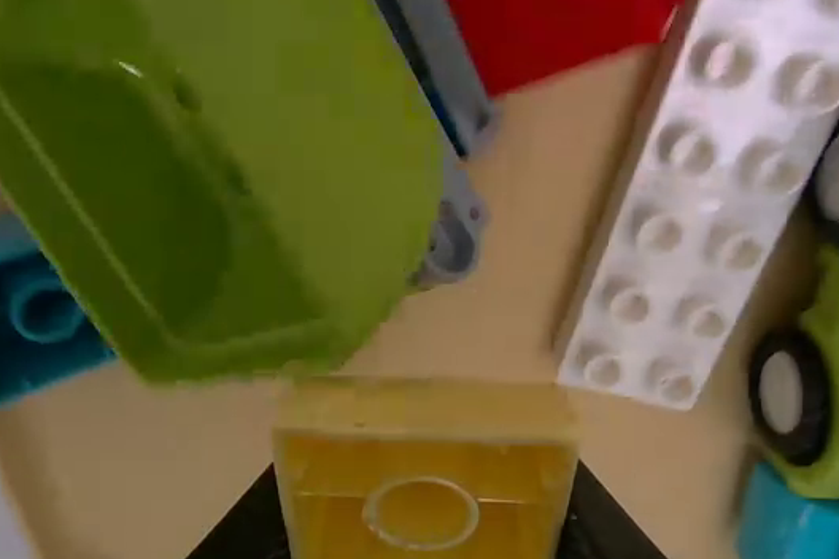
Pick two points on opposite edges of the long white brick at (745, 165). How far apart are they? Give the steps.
True size ≈ 3.0 cm
Edges: (650, 127), (801, 188)
Size in the image = √((801 − 650)² + (188 − 127)²) = 163 px
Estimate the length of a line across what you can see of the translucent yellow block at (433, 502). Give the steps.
True size ≈ 3.2 cm
Edges: (280, 502), (568, 502)
Size in the image = 568 − 280 = 288 px
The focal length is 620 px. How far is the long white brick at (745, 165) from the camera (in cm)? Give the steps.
Depth = focal length × true size ÷ size in the image = 620 × 3.0 ÷ 163 = 11.4 cm
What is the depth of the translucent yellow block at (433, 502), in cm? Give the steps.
Depth = focal length × true size ÷ size in the image = 620 × 3.2 ÷ 288 = 6.9 cm
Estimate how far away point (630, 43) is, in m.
0.106
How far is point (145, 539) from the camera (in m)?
0.186
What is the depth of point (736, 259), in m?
0.119
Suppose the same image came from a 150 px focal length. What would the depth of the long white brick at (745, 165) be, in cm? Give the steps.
Depth = focal length × true size ÷ size in the image = 150 × 3.0 ÷ 163 = 2.8 cm
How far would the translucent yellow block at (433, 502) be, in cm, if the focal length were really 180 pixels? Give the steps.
Depth = focal length × true size ÷ size in the image = 180 × 3.2 ÷ 288 = 2.0 cm
